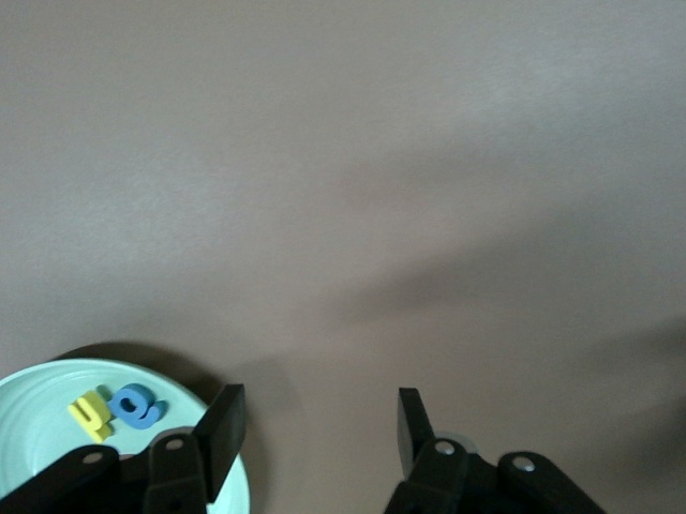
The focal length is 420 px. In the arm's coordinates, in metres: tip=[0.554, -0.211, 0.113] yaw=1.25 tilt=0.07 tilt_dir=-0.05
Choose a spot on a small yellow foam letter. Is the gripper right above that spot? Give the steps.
Small yellow foam letter: pixel (89, 409)
Spot straight below the gripper: (327, 326)
Error right in the picture ~ -0.158 m
Error up in the picture ~ -0.049 m
Picture right, in the arm's axes = (cos(yaw), sin(yaw)) = (cos(1.25), sin(1.25)) = (0.315, 0.949)
Picture up, in the arm's axes = (-sin(yaw), cos(yaw)) = (-0.949, 0.315)
Move = error right * picture right + error up * picture up = -0.158 * (0.315, 0.949) + (-0.049) * (-0.949, 0.315) = (-0.003, -0.165) m
Target = tip + move = (0.554, -0.211) + (-0.003, -0.165) = (0.551, -0.376) m
Length of the move = sqrt((-0.003)**2 + (-0.165)**2) = 0.165 m
Lined up (within 0.02 m)? 0.165 >= 0.02, so no
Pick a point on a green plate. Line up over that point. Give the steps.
Green plate: pixel (39, 431)
Spot straight below the gripper: (327, 326)
Error right in the picture ~ -0.204 m
Error up in the picture ~ -0.071 m
Picture right, in the arm's axes = (cos(yaw), sin(yaw)) = (cos(1.25), sin(1.25)) = (0.315, 0.949)
Picture up, in the arm's axes = (-sin(yaw), cos(yaw)) = (-0.949, 0.315)
Move = error right * picture right + error up * picture up = -0.204 * (0.315, 0.949) + (-0.071) * (-0.949, 0.315) = (0.003, -0.216) m
Target = tip + move = (0.554, -0.211) + (0.003, -0.216) = (0.557, -0.427) m
Length of the move = sqrt(0.003**2 + (-0.216)**2) = 0.216 m
Lined up to begin with (within 0.02 m)? 0.216 >= 0.02, so no
